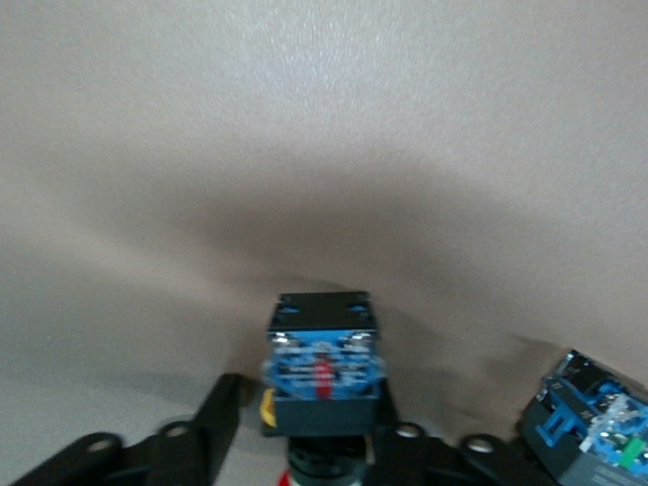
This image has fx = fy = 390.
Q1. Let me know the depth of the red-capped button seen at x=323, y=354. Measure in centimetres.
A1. Close to 12.3 centimetres.

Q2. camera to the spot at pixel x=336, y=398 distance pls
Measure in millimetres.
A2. About 127 millimetres.

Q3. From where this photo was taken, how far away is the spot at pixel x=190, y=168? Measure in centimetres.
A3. 13.0 centimetres.

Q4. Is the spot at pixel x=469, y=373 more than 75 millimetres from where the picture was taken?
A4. Yes

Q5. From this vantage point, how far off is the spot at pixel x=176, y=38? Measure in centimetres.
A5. 11.8 centimetres.

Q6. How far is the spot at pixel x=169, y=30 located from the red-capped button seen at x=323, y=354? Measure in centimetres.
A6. Estimated: 10.9 centimetres.

